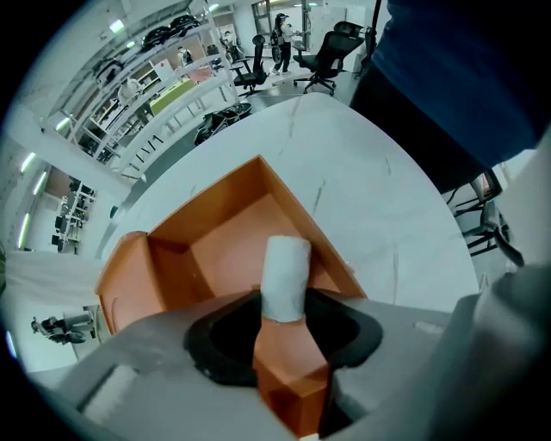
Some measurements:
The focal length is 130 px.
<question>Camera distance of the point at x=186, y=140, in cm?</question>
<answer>132 centimetres</answer>
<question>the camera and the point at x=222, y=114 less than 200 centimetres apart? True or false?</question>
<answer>true</answer>
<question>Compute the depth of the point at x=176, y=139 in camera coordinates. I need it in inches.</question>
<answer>56 inches</answer>
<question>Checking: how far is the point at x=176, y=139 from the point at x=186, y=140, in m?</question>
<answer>0.35 metres</answer>
